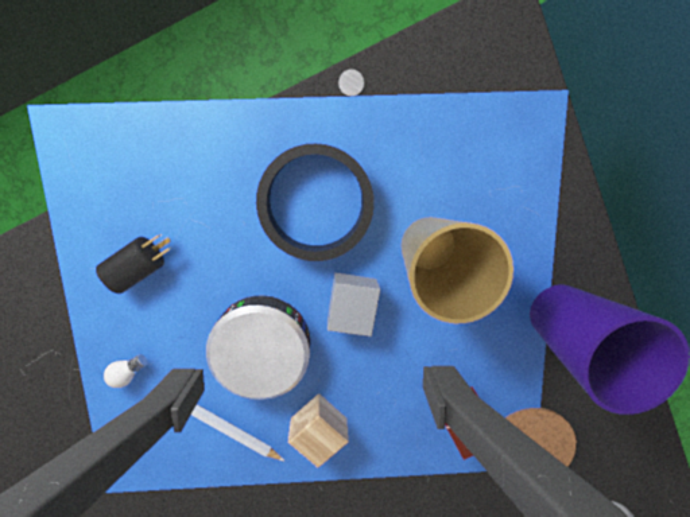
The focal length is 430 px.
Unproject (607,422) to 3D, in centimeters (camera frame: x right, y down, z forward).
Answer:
(25.8, 16.1, 42.5)

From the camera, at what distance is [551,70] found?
34.4 centimetres

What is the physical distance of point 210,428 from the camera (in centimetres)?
40.8

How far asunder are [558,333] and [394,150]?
0.193m

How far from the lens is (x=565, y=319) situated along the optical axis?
0.330m

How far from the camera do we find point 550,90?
1.136ft

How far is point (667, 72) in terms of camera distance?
23.63 inches

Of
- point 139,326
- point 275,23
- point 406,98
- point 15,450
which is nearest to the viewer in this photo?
point 406,98

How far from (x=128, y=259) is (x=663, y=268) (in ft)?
2.952

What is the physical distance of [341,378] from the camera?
0.401 metres

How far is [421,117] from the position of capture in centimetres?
34.7

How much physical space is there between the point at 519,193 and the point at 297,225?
0.624 ft

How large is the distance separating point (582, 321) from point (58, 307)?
0.425 metres

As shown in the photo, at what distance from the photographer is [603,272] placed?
0.387 m

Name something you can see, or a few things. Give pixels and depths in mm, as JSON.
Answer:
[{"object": "can", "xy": [259, 348], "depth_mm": 352}, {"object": "block", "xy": [353, 304], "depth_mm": 350}, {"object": "cup", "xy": [456, 268], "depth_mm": 354}, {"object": "plug", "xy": [131, 264], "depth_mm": 337}, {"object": "coin", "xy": [351, 82], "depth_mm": 338}]

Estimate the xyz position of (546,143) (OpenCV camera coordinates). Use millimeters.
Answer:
(166, -95, 356)

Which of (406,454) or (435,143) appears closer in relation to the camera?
(435,143)

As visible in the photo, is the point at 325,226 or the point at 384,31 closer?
the point at 325,226
